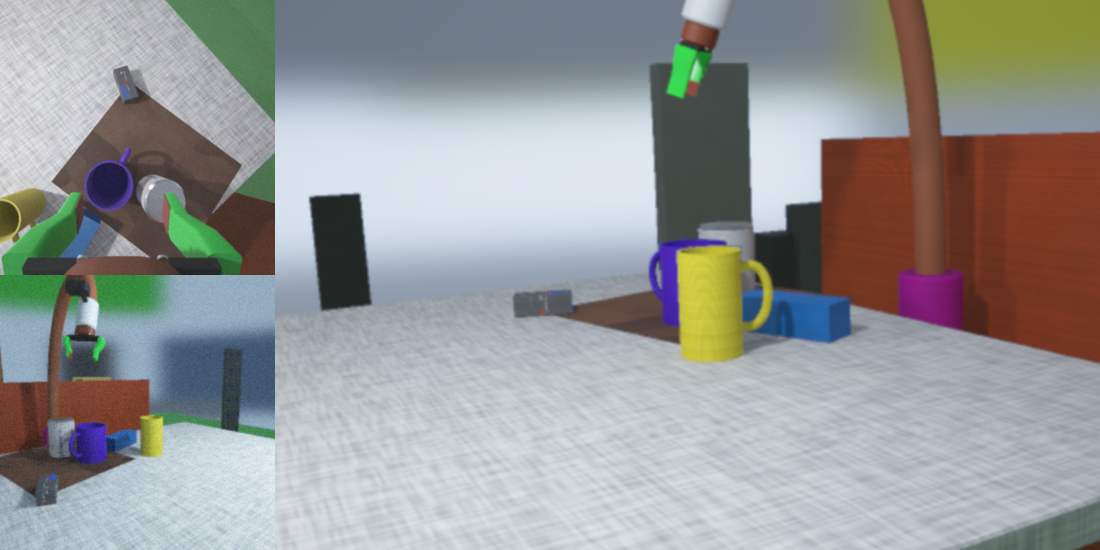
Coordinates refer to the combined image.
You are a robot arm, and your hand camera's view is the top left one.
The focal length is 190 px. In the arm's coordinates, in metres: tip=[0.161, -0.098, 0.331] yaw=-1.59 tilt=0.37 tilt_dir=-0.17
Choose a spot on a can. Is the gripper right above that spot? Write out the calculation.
Can: pixel (156, 195)
Where the gripper would land: (116, 175)
Offset right in the image ≈ 0.064 m
Offset up in the image ≈ -0.025 m
Image right, in the arm's axes = (cos(yaw), sin(yaw)) = (cos(-1.59), sin(-1.59)) = (-0.019, -1.000)
Image up, in the arm's axes = (-sin(yaw), cos(yaw)) = (1.000, -0.019)
Move = offset right × image right + offset up × image up = 0.064 × (-0.019, -1.000) + (-0.025) × (1.000, -0.019) = (-0.026, -0.064) m
Target = tip + move = (0.161, -0.098) + (-0.026, -0.064) = (0.135, -0.162) m
Distance to move = √((-0.026)² + (-0.064)²) = 0.069 m
Lined up (within 0.02 m)? 0.069 ≥ 0.02, so no
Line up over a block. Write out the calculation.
Block: pixel (84, 235)
Where the gripper would land: (116, 175)
Offset right in the image ≈ -0.062 m
Offset up in the image ≈ -0.110 m
Image right, in the arm's axes = (cos(yaw), sin(yaw)) = (cos(-1.59), sin(-1.59)) = (-0.019, -1.000)
Image up, in the arm's axes = (-sin(yaw), cos(yaw)) = (1.000, -0.019)
Move = offset right × image right + offset up × image up = -0.062 × (-0.019, -1.000) + (-0.110) × (1.000, -0.019) = (-0.109, 0.064) m
Target = tip + move = (0.161, -0.098) + (-0.109, 0.064) = (0.052, -0.034) m
Distance to move = √((-0.109)² + 0.064²) = 0.126 m
Lined up to begin with (within 0.02 m)? 0.126 ≥ 0.02, so no
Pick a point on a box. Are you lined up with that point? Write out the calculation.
Box: pixel (125, 84)
Where the gripper would land: (116, 175)
Offset right in the image ≈ 0.017 m
Offset up in the image ≈ 0.200 m
Image right, in the arm's axes = (cos(yaw), sin(yaw)) = (cos(-1.59), sin(-1.59)) = (-0.019, -1.000)
Image up, in the arm's axes = (-sin(yaw), cos(yaw)) = (1.000, -0.019)
Move = offset right × image right + offset up × image up = 0.017 × (-0.019, -1.000) + 0.200 × (1.000, -0.019) = (0.200, -0.021) m
Target = tip + move = (0.161, -0.098) + (0.200, -0.021) = (0.361, -0.119) m
Distance to move = √(0.200² + (-0.021)²) = 0.201 m
Lined up (within 0.02 m)? 0.201 ≥ 0.02, so no
